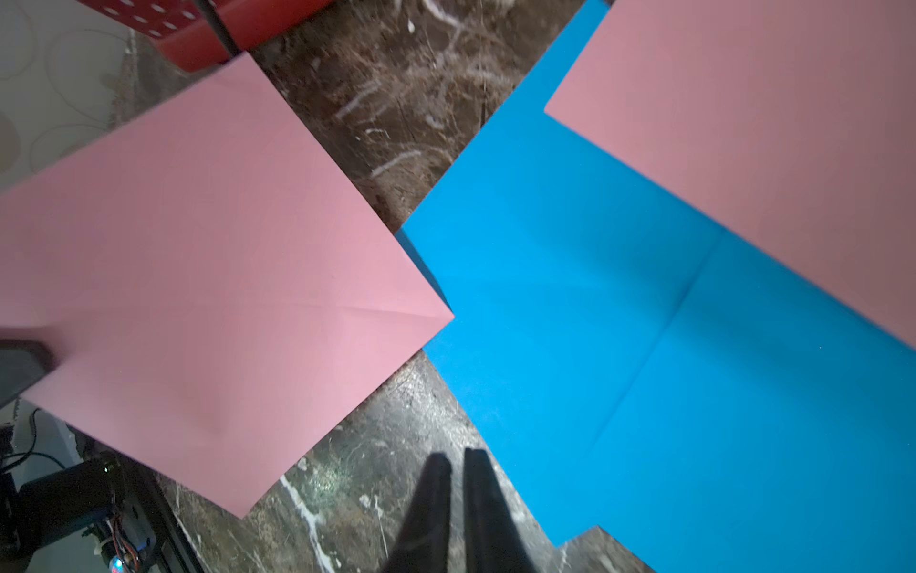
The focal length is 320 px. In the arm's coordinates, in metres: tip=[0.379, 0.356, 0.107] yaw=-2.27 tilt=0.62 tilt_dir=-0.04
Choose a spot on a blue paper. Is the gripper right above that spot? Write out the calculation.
Blue paper: pixel (595, 298)
Going straight down, the gripper lands at: (522, 386)
Offset right in the image ≈ 0.037 m
Offset up in the image ≈ 0.047 m
Image right, in the arm's axes = (cos(yaw), sin(yaw)) = (cos(-2.27), sin(-2.27)) = (-0.644, -0.765)
Image up, in the arm's axes = (-sin(yaw), cos(yaw)) = (0.765, -0.644)
Move = offset right · image right + offset up · image up = 0.037 · (-0.644, -0.765) + 0.047 · (0.765, -0.644) = (0.012, -0.059) m
Target = tip + move = (0.379, 0.356) + (0.012, -0.059) = (0.391, 0.297) m
Length of the move = √(0.012² + (-0.059)²) = 0.060 m
Lined up (within 0.02 m)? 0.060 ≥ 0.02, so no
